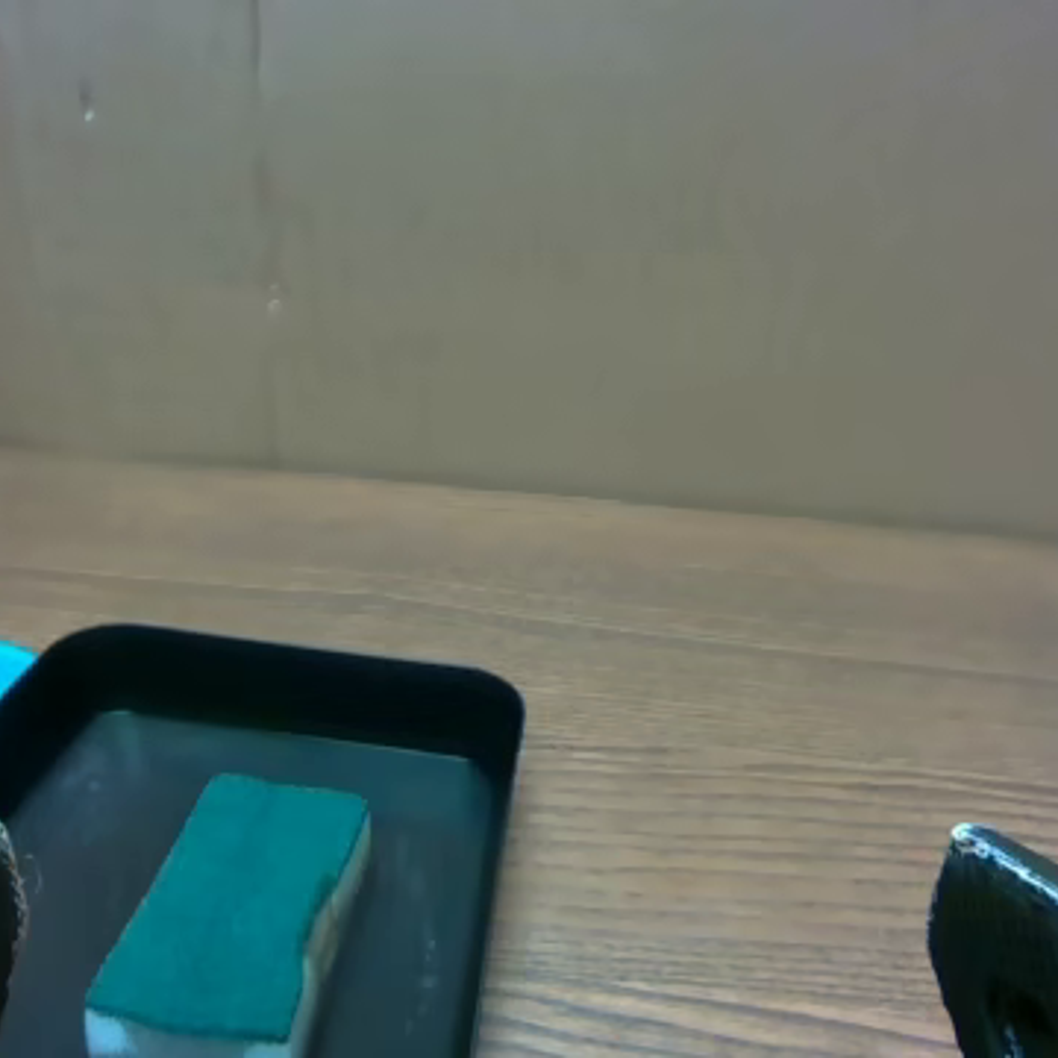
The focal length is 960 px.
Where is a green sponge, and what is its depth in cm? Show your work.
Location: (207, 983)
Endpoints: (146, 899), (329, 962)
Span in the image = sqrt((329 - 146)^2 + (962 - 899)^2) = 194 px
Physical span: about 5.6 cm
Distance = focal length * physical span / span in the image = 960 * 5.6 / 194 = 27.7 cm
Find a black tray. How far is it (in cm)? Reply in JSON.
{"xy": [142, 709], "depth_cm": 39.4}
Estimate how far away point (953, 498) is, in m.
0.586
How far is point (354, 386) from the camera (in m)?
0.598
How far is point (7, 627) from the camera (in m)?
0.452
